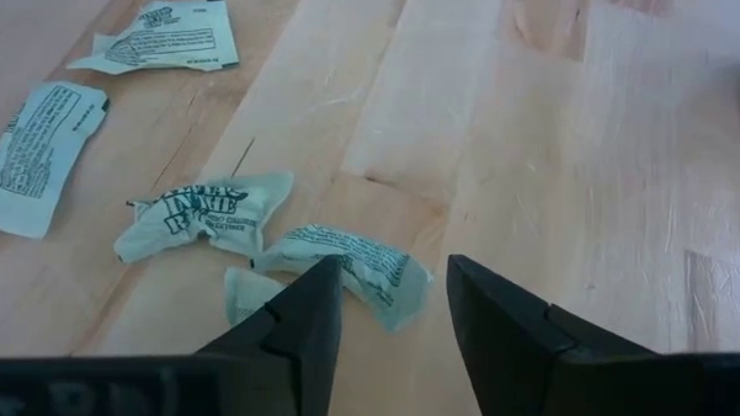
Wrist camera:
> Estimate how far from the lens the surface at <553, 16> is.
~19.5 cm.
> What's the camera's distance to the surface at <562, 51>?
~18.5 cm.
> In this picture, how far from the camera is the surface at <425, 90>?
~16.7 cm.
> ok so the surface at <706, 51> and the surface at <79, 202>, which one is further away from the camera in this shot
The surface at <706, 51>.
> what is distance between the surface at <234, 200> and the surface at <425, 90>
~8.9 cm.
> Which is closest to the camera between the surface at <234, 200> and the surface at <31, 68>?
The surface at <234, 200>.
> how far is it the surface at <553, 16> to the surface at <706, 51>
~7.5 cm.
